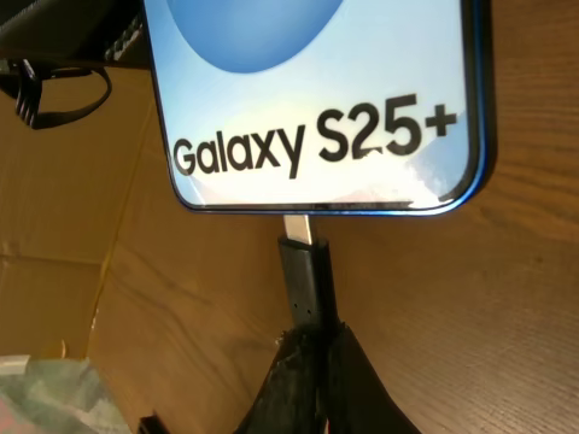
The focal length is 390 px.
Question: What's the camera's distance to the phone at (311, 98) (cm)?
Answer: 6.8

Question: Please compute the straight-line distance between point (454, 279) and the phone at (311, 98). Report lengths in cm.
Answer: 27.3

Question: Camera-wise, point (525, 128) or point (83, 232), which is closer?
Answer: point (525, 128)

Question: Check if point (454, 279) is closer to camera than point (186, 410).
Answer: Yes

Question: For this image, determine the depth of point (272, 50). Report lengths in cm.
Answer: 6.9

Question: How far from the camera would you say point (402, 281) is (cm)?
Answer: 33.4

